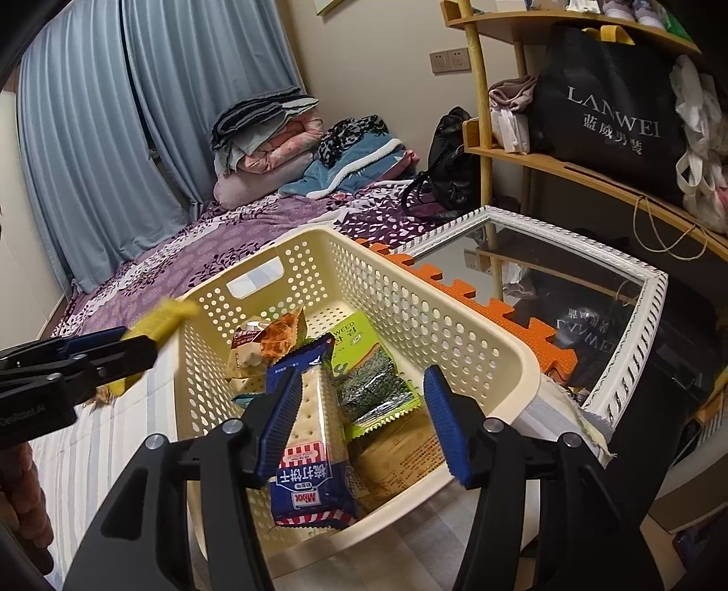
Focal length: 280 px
Question: Depth of the seaweed pack at 373,387 from the viewer? Use a full sentence.
Answer: The depth of the seaweed pack at 373,387 is 172mm.

Question: From where this photo was taken, how far away is the blue cracker pack at 314,446? Use a full sentence.
Answer: The estimated depth of the blue cracker pack at 314,446 from the camera is 133mm.

Question: If I'm looking through this camera, how far away is pixel 599,359? Use a full sentence.
Answer: As far as I can tell, pixel 599,359 is 211mm from the camera.

Question: How far back is pixel 174,175 relative to pixel 501,272, as seen by the camera? Use a full sentence.
Answer: The front-to-back separation from pixel 501,272 back to pixel 174,175 is 774mm.

Question: When you look at this picture and think about how far things are from the camera, which would you say is nearer, pixel 223,257 or pixel 235,187? Use a full sentence.
Answer: Of pixel 223,257 and pixel 235,187, the lower depth value goes to pixel 223,257.

